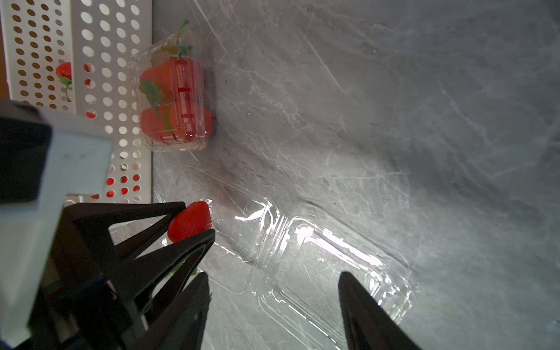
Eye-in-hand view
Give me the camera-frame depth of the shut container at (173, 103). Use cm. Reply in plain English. The depth of the shut container at (173, 103) is 18.9 centimetres.
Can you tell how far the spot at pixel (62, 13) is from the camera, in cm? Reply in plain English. Seen from the camera, the spot at pixel (62, 13) lies at a depth of 33.8 centimetres.
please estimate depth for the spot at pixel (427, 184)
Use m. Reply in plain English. The camera sees the spot at pixel (427, 184) at a depth of 0.134 metres.
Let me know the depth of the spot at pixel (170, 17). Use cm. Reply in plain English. The depth of the spot at pixel (170, 17) is 23.8 centimetres.
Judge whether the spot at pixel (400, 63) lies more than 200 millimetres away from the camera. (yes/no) No
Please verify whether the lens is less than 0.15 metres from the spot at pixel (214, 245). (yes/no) No
